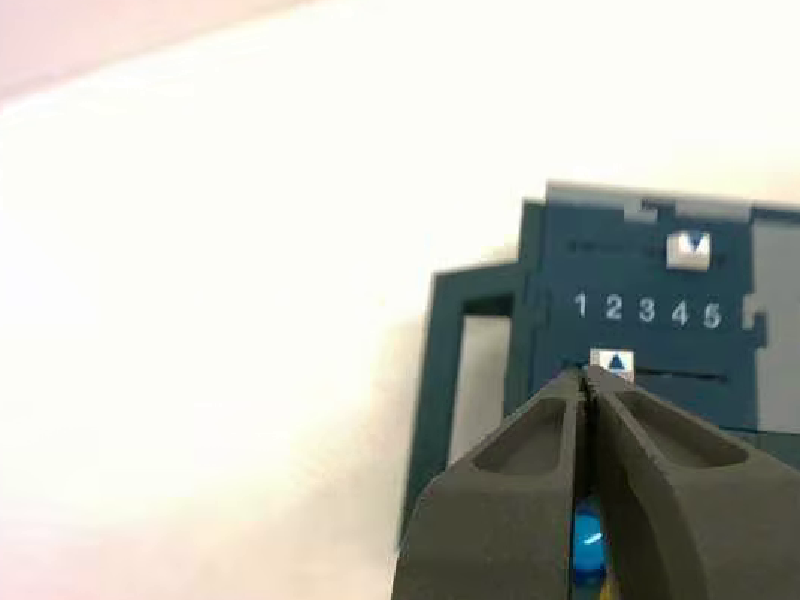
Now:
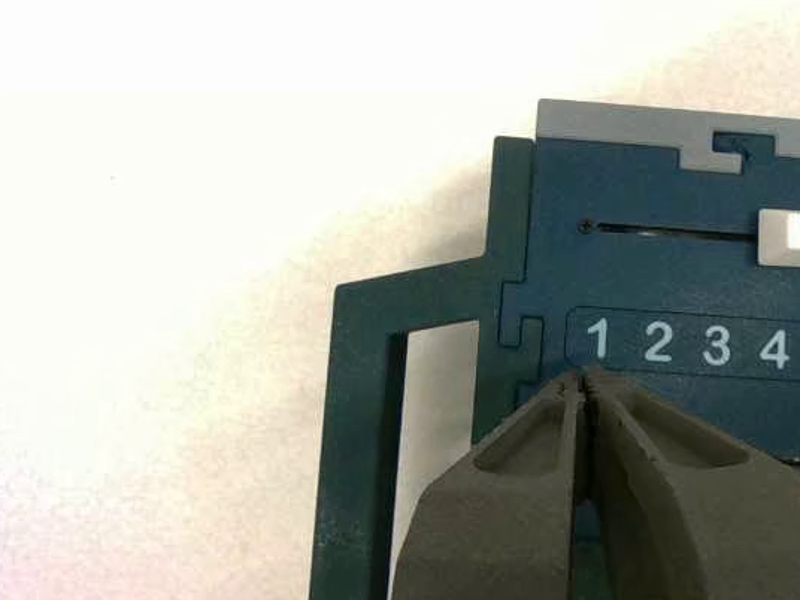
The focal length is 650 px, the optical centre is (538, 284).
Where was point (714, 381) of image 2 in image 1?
[645, 330]
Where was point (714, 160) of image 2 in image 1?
[642, 213]
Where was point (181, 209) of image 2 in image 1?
[304, 262]
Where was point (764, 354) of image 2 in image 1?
[674, 316]
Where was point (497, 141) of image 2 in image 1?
[524, 200]
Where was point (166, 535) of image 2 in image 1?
[272, 481]
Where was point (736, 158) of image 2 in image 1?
[654, 212]
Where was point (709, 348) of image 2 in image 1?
[643, 312]
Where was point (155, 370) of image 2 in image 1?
[276, 366]
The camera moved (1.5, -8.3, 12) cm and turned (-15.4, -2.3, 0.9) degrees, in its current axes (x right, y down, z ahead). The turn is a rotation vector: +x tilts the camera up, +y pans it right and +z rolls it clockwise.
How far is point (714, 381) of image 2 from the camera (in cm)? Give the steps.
Match in image 1: (645, 330)
Lens distortion: small
Without the rotation = (645, 330) rotated by (15.4, 2.3, -0.9) degrees = (674, 151)
Parallax in y = 151 − 381 = -230 px
Pixels from centre = 151 − 284 = -133 px
Depth = (focal length × move down − pixels from centre × move ahead) / parallax = (650 × (-8.3) − (-133) × 12) / (-230) = (-5395 − (-1596)) / (-230) = -3799 / (-230) = 16.5 cm
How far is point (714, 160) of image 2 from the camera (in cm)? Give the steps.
Match in image 1: (642, 213)
Lens distortion: small
Without the rotation = (642, 213) rotated by (15.4, 2.3, -0.9) degrees = (675, 23)
Parallax in y = 23 − 160 = -137 px
Pixels from centre = 23 − 284 = -261 px
Depth = (focal length × move down − pixels from centre × move ahead) / parallax = (650 × (-8.3) − (-261) × 12) / (-137) = (-5395 − (-3132)) / (-137) = -2263 / (-137) = 16.5 cm
